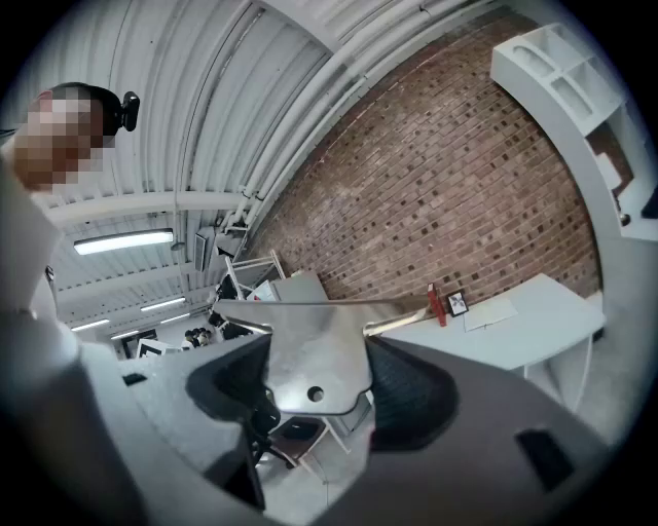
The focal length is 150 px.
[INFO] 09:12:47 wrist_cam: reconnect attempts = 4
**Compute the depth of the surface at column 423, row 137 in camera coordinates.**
0.79 m

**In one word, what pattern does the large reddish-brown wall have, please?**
Brick

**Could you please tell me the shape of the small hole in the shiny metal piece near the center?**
Round

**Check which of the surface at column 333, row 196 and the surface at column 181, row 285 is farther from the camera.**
The surface at column 181, row 285

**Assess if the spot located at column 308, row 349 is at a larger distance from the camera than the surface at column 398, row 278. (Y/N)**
N

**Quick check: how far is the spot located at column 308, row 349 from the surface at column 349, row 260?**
1.27 m

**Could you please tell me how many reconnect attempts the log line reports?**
4 attempts

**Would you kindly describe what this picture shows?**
A fisheye view past a gripper shows a room with a brick wall, a white ridged ceiling with lights, white furniture, and a person at the left whose face is pixelated.

